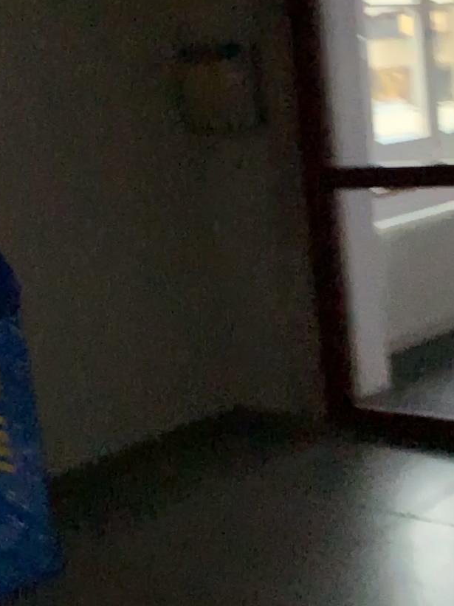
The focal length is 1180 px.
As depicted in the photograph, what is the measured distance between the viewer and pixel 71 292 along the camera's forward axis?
4585mm

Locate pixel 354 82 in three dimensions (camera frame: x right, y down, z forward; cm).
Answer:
(50, -86, 460)

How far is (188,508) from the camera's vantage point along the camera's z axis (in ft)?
14.0

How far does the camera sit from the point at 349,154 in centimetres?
466

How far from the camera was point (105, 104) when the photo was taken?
466 cm

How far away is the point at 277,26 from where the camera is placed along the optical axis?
15.3 ft

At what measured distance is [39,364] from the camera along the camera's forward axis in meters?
4.48

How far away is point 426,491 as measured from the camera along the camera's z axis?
13.6ft

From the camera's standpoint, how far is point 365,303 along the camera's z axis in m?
4.95

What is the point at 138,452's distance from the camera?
492cm
